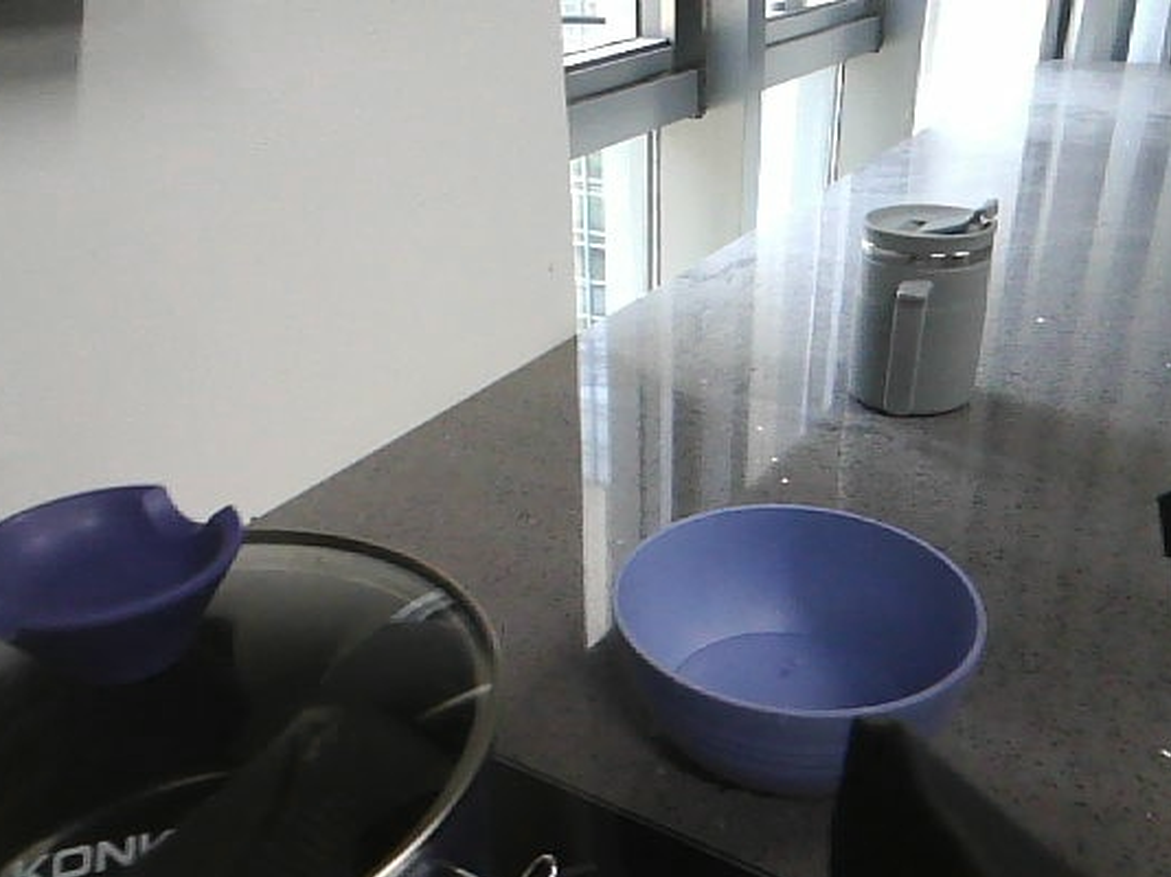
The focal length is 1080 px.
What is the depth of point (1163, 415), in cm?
72.8
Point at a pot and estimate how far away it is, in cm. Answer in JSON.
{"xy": [325, 718], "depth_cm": 10.3}
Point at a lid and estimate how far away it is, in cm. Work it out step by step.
Pixel: (900, 229)
Edges: (865, 230), (994, 227)
Size in the image = √((994 - 865)² + (230 - 227)²) = 129 px
True size ≈ 8.0 cm
Distance from the camera = focal length × true size / size in the image = 1080 × 8.0 / 129 = 67.0 cm
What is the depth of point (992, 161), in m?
1.393
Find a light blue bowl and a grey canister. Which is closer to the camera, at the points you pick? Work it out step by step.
Light blue bowl: at (779, 623), depth ≈ 51.0 cm
Grey canister: at (924, 268), depth ≈ 68.8 cm
Depths: 51.0 < 68.8
Closer: light blue bowl
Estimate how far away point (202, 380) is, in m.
0.570
